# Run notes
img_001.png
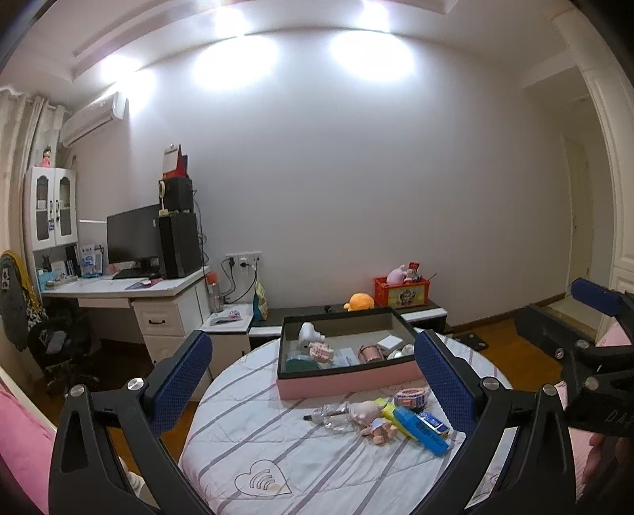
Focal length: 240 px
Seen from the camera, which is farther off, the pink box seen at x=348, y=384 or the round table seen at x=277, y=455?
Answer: the pink box
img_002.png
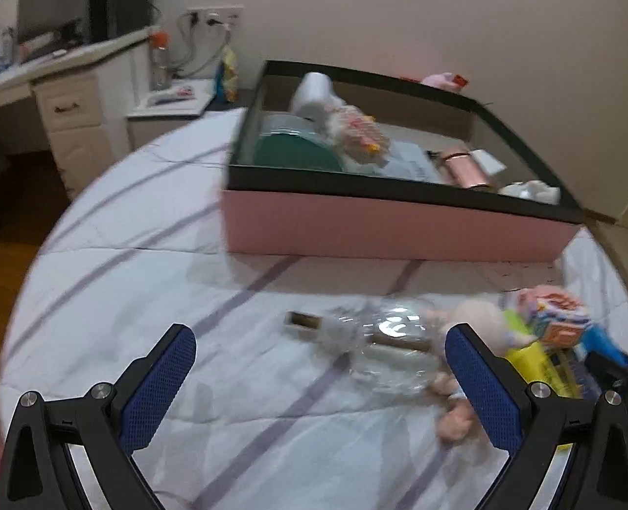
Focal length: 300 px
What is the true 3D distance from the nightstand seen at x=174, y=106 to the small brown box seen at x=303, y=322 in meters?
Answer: about 1.07 m
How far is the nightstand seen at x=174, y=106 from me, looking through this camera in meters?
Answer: about 0.91 m
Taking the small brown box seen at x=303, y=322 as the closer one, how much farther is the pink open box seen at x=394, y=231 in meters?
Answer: about 0.02 m
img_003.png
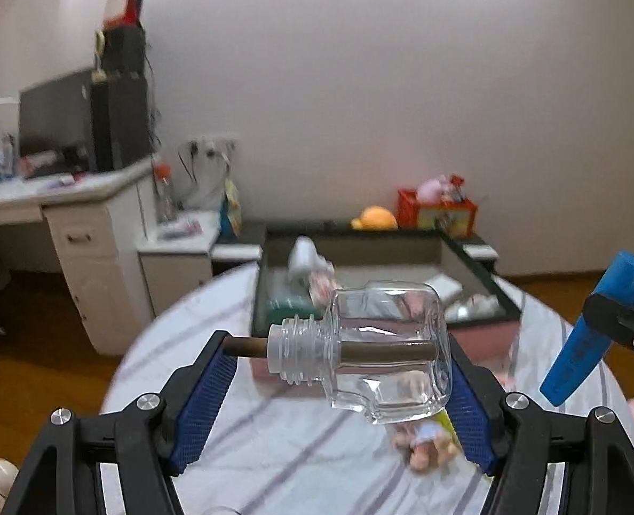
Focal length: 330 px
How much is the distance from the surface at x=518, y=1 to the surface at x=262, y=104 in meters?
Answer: about 1.43 m
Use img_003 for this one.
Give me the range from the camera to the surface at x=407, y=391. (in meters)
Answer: about 0.10 m
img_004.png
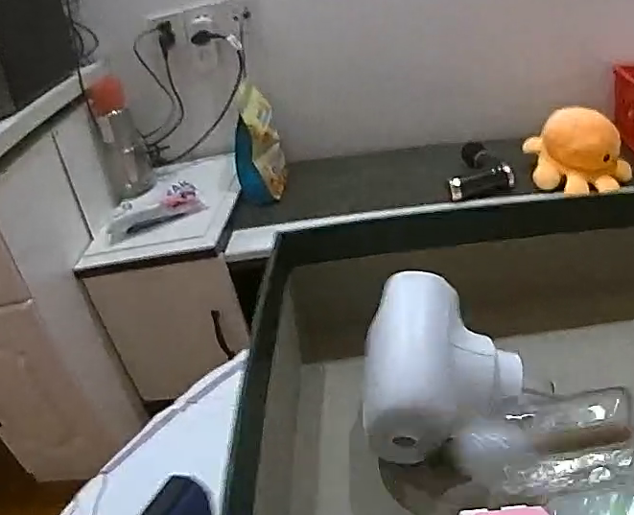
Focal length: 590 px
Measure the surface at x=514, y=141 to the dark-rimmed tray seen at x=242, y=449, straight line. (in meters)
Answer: about 1.15 m
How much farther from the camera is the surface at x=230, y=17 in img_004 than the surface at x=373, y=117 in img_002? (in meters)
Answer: 0.82 m
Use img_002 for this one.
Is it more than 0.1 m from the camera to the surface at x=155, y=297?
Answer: yes
